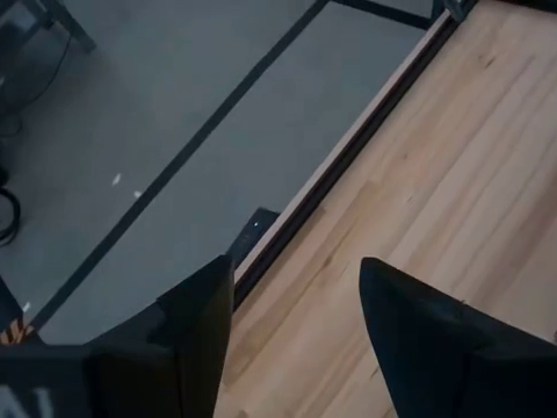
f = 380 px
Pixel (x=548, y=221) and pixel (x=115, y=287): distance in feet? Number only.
5.2
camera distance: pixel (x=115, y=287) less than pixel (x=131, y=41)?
yes
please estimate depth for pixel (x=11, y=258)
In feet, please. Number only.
6.1
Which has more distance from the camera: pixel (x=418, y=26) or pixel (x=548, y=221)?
pixel (x=418, y=26)
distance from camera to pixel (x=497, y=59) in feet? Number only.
2.0
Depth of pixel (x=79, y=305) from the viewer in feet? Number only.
5.4
